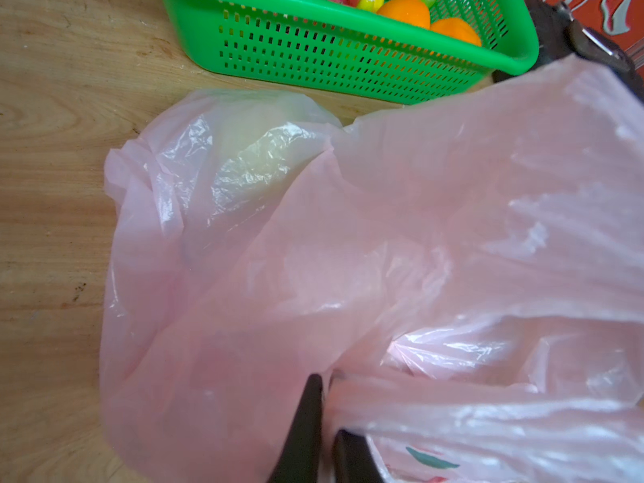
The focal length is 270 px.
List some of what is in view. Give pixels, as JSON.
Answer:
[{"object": "plastic bag", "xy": [308, 250]}]

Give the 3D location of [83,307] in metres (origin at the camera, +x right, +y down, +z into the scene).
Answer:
(-0.147, 0.038, 0.170)

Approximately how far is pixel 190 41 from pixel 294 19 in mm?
88

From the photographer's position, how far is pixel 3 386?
15.1 cm

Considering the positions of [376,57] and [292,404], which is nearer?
[292,404]

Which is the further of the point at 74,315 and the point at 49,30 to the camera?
the point at 49,30

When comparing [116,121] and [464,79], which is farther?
[464,79]

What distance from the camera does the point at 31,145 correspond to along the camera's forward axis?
18.6 centimetres

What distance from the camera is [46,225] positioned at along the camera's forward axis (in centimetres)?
17.6

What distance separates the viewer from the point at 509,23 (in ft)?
0.929

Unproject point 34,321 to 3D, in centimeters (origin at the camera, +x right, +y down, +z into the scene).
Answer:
(-16.8, 4.3, 16.2)

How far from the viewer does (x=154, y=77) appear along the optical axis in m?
0.228

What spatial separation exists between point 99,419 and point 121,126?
186mm

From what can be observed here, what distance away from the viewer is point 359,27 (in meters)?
0.187

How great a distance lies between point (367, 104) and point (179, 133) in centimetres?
20.4

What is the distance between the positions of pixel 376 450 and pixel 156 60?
0.990 feet

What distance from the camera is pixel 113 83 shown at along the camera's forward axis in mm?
216

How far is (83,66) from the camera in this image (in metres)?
0.212
